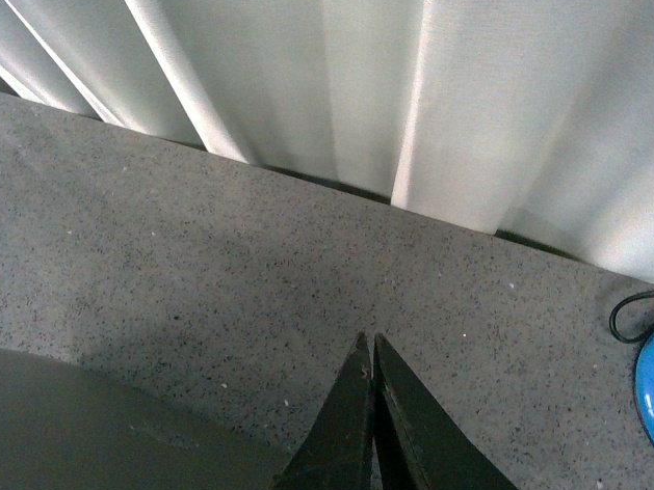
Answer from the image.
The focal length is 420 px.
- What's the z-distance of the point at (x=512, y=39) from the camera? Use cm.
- 19.5 centimeters
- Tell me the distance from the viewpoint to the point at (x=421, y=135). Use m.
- 0.272 meters
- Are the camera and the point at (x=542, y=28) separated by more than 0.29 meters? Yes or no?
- no
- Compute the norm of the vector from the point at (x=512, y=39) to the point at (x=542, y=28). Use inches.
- 0.5 inches
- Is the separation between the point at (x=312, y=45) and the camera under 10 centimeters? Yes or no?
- no
